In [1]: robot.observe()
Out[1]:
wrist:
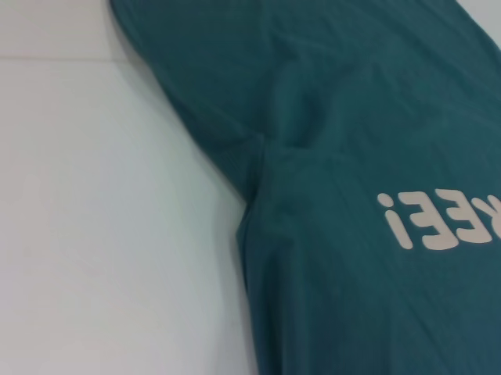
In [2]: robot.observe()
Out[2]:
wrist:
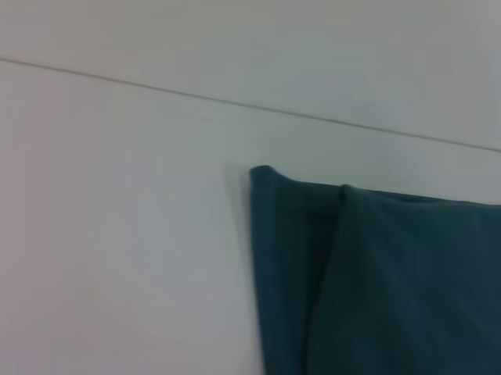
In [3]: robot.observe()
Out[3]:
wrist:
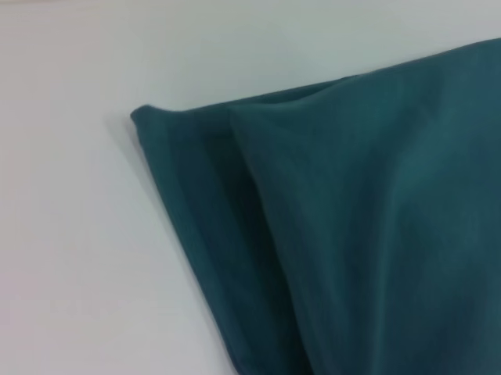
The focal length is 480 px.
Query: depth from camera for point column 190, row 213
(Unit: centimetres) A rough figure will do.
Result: ~25 cm
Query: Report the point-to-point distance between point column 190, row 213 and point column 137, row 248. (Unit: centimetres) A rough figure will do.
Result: ~3 cm
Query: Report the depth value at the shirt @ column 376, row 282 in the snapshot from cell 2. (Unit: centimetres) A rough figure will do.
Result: ~25 cm
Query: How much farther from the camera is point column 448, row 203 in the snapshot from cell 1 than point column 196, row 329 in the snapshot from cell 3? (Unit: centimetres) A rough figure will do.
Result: 17 cm
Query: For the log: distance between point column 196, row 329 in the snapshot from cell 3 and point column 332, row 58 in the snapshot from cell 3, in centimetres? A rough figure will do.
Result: ~22 cm
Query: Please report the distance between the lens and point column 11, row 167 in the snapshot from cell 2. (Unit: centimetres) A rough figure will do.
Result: ~23 cm
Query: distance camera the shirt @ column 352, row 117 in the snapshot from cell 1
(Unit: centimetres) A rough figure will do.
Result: ~42 cm
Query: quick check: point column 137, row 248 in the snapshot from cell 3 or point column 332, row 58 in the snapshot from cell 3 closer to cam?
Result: Point column 137, row 248 in the snapshot from cell 3
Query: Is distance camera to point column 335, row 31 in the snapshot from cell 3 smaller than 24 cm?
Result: No
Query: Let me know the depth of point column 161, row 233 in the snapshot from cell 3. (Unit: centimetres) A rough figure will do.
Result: ~24 cm
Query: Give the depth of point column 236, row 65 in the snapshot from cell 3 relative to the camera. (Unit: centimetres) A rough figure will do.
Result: ~32 cm
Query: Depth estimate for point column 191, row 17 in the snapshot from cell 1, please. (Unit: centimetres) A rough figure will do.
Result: ~45 cm
